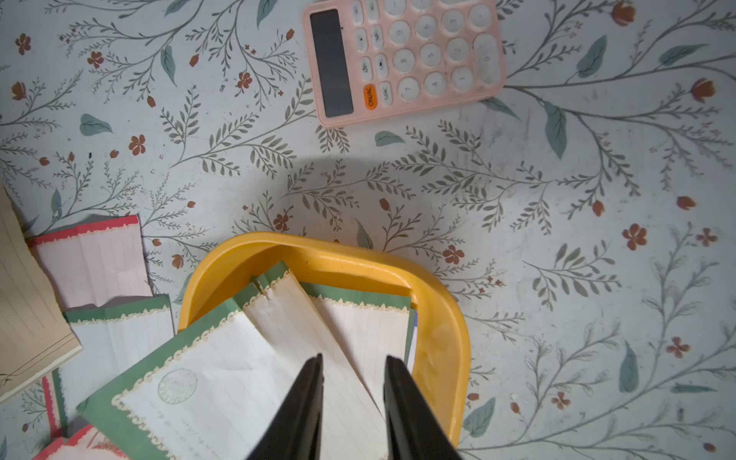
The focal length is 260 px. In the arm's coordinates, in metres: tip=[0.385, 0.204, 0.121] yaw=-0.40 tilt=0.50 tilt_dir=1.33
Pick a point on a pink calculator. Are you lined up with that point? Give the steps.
Pink calculator: pixel (401, 59)
Where the gripper would land: (371, 303)
Offset right in the image ≈ 0.023 m
Offset up in the image ≈ 0.167 m
Image right, in the arm's axes = (cos(yaw), sin(yaw)) = (cos(-0.40), sin(-0.40)) = (0.921, -0.389)
Image up, in the arm's axes = (-sin(yaw), cos(yaw)) = (0.389, 0.921)
Move = offset right · image right + offset up · image up = 0.023 · (0.921, -0.389) + 0.167 · (0.389, 0.921) = (0.086, 0.145) m
Target = tip + move = (0.385, 0.204) + (0.086, 0.145) = (0.471, 0.349) m
Distance to move = √(0.086² + 0.145²) = 0.169 m
Lined up (within 0.02 m)? 0.169 ≥ 0.02, so no
